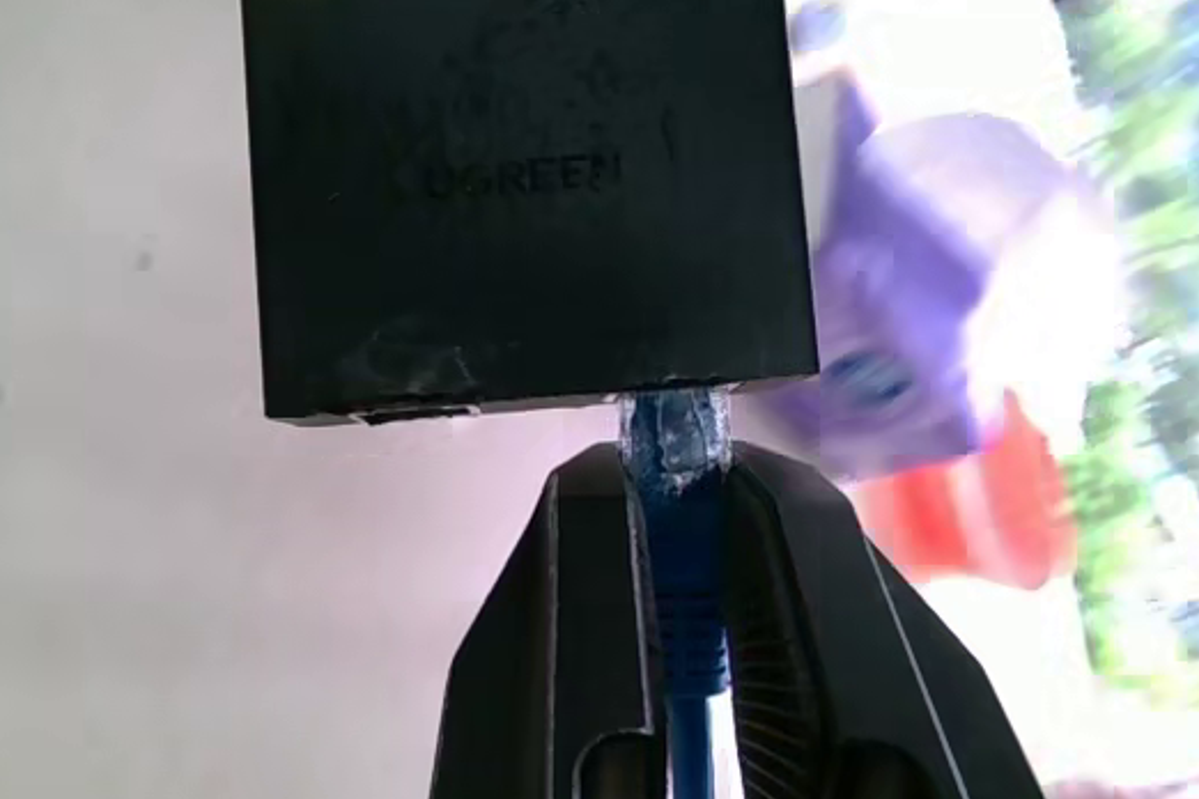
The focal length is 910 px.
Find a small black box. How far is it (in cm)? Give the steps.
Pixel: (529, 182)
Edges: (256, 210), (796, 163)
Apparent size = sqrt((796 - 256)**2 + (210 - 163)**2) = 542 px
Real size ~ 5.0 cm
Distance from the camera = focal length * real size / apparent size = 910 * 5.0 / 542 = 8.4 cm
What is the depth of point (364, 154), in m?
0.084
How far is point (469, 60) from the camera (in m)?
0.086
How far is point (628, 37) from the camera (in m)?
0.086
